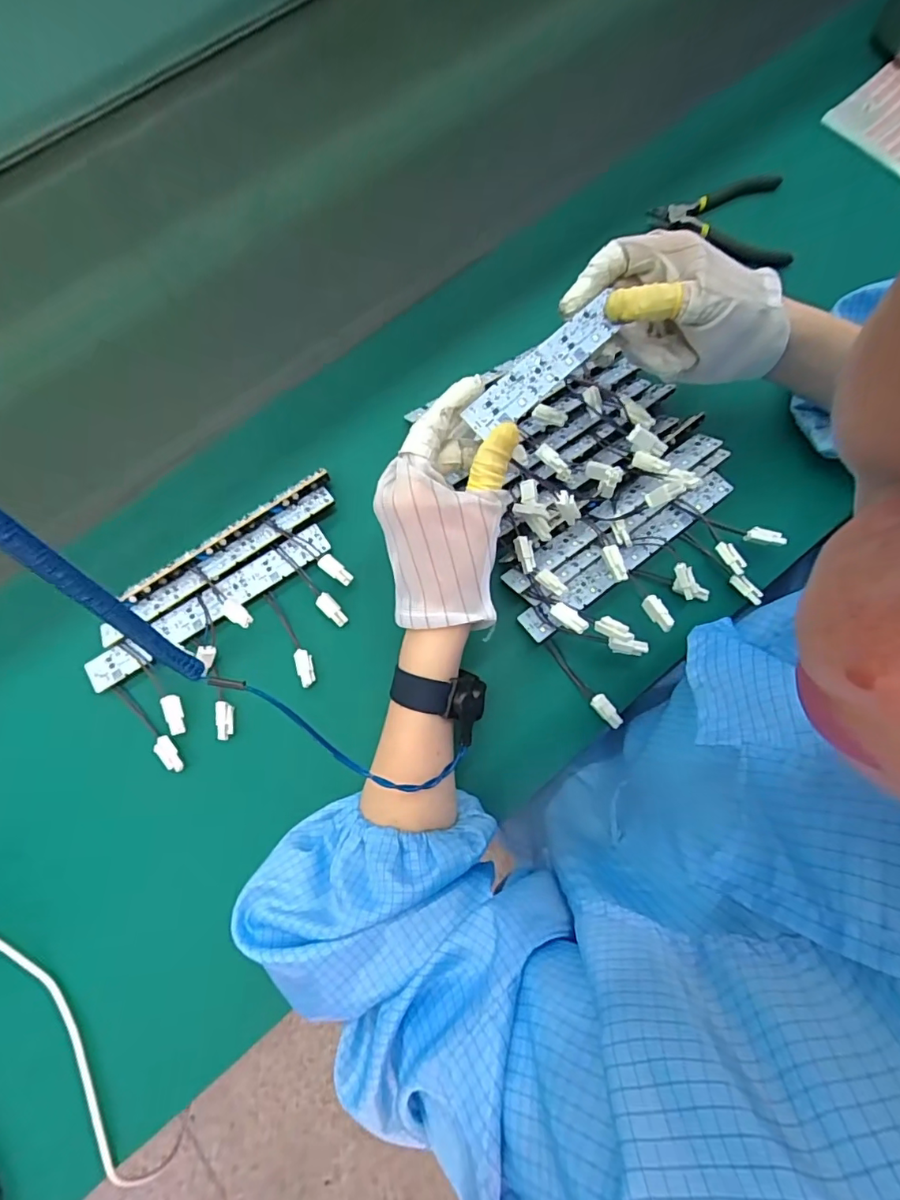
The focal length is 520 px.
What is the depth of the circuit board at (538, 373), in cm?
30.6
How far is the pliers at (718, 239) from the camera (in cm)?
46.5
